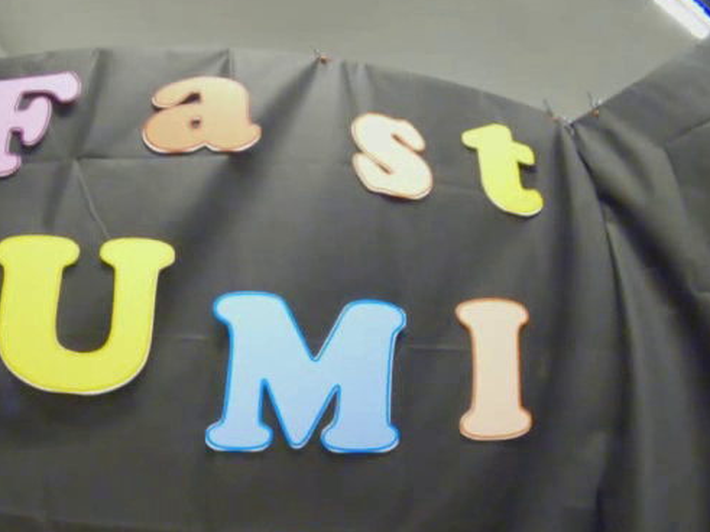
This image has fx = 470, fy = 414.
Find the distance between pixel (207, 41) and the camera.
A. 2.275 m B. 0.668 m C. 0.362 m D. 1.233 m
A.
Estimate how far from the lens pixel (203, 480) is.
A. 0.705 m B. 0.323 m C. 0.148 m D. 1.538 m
A.
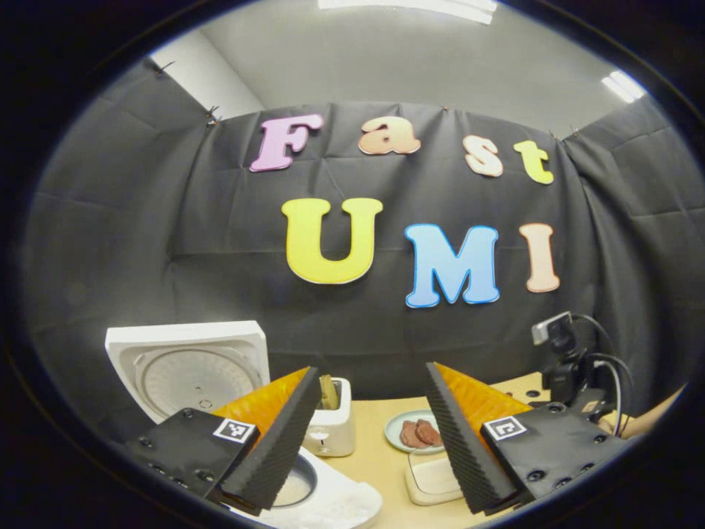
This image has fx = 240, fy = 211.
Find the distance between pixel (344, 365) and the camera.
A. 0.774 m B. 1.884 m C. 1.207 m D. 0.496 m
A.
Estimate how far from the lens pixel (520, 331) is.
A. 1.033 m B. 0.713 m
B.
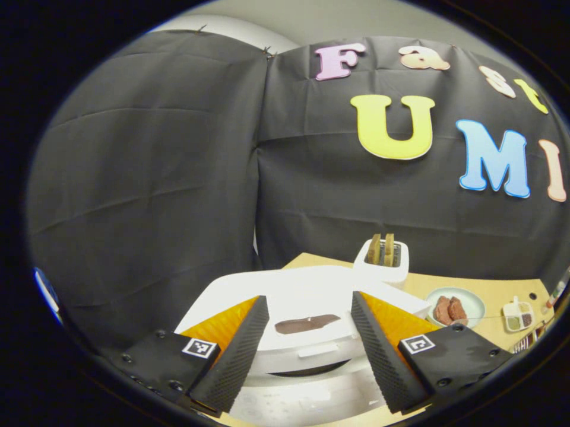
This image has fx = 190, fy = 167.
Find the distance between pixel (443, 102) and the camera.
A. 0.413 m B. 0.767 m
A.
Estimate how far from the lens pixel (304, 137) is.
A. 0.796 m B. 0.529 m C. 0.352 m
A.
